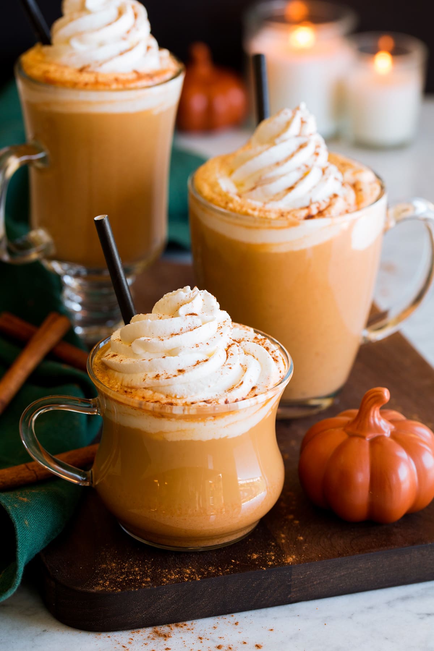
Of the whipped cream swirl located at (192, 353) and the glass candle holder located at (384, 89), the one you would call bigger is the glass candle holder.
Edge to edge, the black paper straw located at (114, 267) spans 0.6 centimeters.
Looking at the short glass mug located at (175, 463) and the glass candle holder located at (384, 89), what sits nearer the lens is the short glass mug.
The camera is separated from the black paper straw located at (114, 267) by 52.5 centimeters.
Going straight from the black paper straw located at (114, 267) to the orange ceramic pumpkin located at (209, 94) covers 55.2 centimeters.
